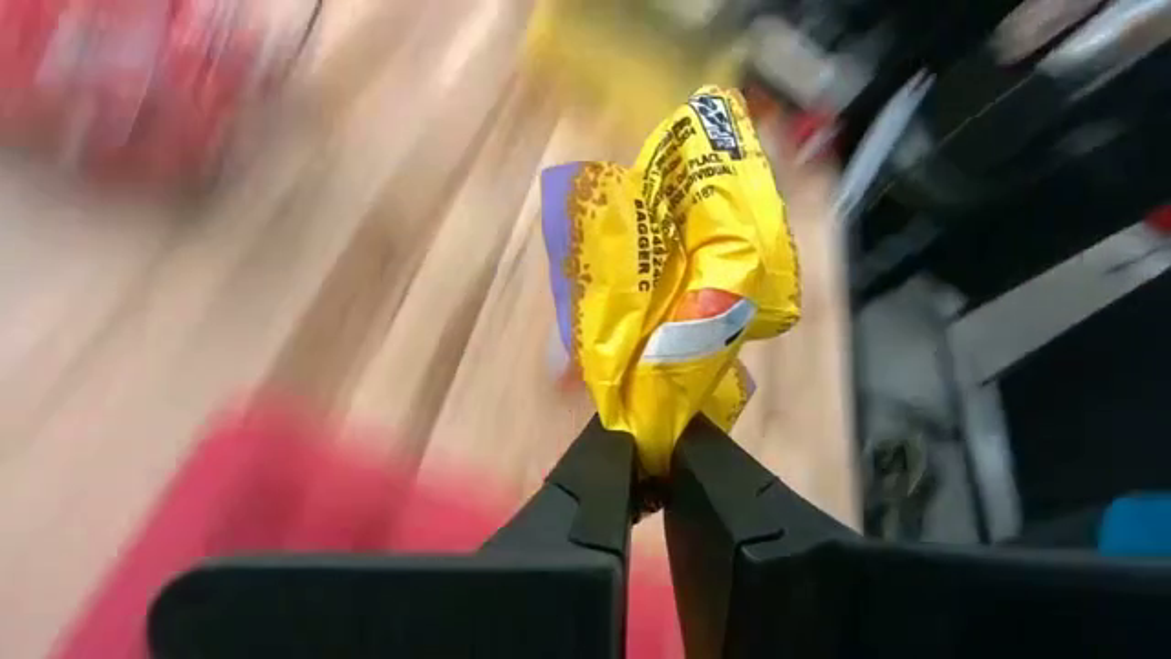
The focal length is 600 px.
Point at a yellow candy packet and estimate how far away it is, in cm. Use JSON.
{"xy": [668, 238], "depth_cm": 9.9}
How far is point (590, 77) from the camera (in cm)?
51.2
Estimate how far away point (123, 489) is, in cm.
24.6
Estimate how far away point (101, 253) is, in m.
0.284
